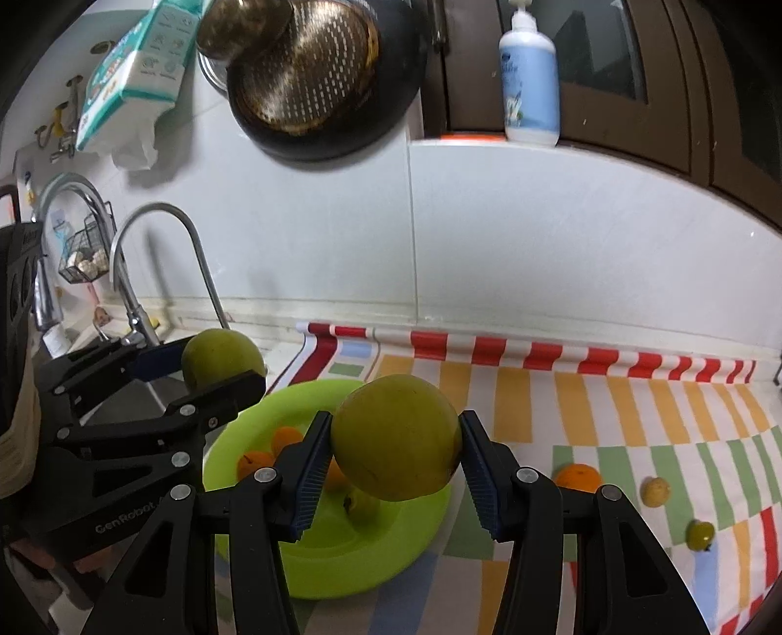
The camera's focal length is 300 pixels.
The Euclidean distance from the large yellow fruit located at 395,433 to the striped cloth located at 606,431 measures twenty-seven centimetres.
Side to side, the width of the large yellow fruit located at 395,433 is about four centimetres.
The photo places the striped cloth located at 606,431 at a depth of twenty-four centimetres.
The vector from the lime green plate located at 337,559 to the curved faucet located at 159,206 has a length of thirty-four centimetres.
